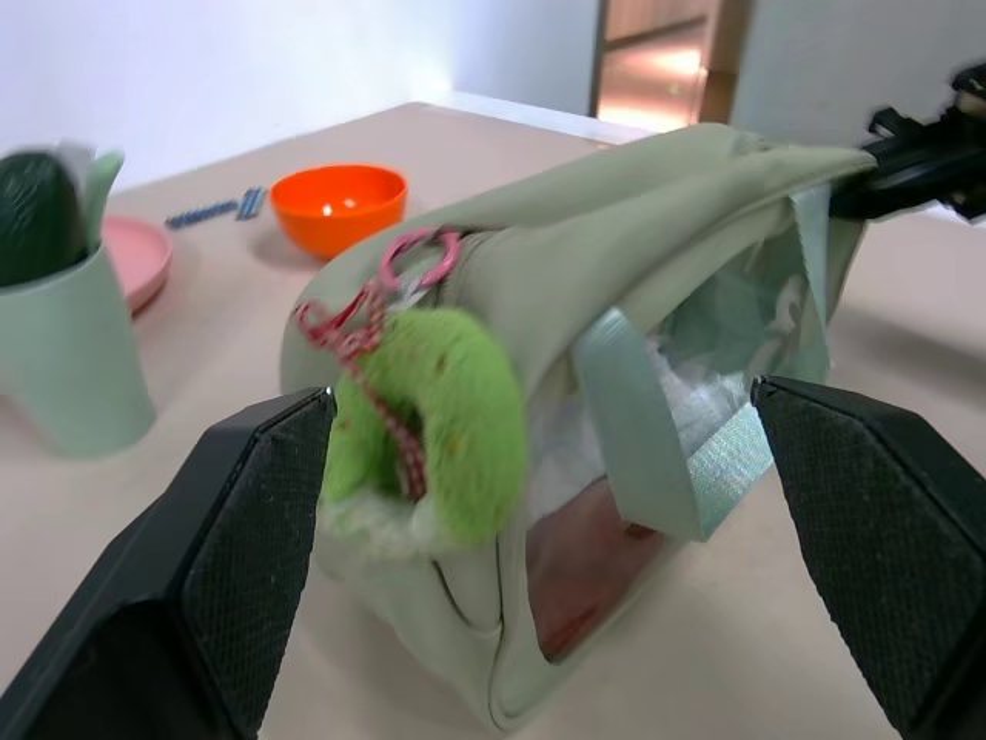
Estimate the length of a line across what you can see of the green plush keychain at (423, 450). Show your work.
True span ≈ 5.8 cm
Opposite edges: (423, 309), (423, 555)
Span in pixels = 555 - 309 = 246 px
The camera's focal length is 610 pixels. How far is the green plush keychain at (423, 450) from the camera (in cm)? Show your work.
Distance = focal length × true span / span in pixels = 610 × 5.8 / 246 = 14.4 cm
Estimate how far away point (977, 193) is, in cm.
26.6
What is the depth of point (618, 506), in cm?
18.3
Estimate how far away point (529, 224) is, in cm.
18.0
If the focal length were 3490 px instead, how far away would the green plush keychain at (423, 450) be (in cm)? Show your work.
Distance = focal length × true span / span in pixels = 3490 × 5.8 / 246 = 82.3 cm
